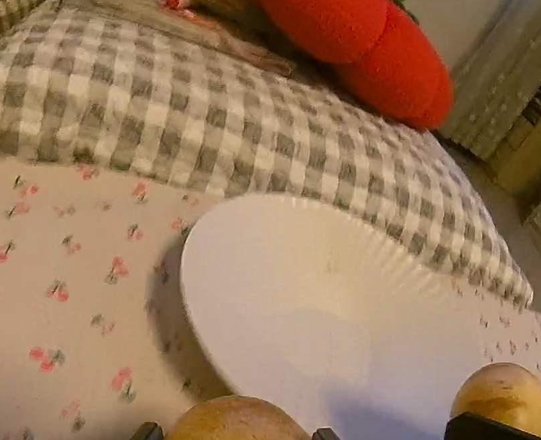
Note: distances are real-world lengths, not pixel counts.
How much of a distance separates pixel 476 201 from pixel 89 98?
1.328ft

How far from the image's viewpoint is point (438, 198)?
47.4cm

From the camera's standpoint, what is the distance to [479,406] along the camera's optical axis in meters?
0.174

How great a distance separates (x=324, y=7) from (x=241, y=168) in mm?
190

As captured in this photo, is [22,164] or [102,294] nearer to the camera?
[102,294]

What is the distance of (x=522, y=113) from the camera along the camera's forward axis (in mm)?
2204

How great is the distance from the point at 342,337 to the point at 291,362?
5.3cm

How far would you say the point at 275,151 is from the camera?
0.398 m

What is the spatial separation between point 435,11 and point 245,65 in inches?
79.70

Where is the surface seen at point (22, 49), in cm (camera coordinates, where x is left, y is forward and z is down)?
(18.2, 33.3, -13.8)

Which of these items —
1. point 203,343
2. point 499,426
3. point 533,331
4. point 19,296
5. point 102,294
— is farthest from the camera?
point 533,331

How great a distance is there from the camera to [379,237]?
1.241 ft

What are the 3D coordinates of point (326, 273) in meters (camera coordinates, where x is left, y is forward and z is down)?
(-0.039, 0.353, 0.037)

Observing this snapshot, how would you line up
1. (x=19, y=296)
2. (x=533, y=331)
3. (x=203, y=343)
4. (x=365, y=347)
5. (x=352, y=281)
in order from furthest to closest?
(x=533, y=331) > (x=352, y=281) > (x=365, y=347) > (x=19, y=296) > (x=203, y=343)

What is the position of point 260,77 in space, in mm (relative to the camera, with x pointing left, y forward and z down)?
(8, 462, -136)

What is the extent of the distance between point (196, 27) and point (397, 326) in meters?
0.347

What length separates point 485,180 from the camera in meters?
2.231

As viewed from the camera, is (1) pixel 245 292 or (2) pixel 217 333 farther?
(1) pixel 245 292

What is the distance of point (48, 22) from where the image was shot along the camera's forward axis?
1.259ft

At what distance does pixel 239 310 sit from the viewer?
280mm

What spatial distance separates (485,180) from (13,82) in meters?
2.263

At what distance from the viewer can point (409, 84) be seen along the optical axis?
0.506 meters

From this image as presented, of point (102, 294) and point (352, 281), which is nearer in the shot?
point (102, 294)
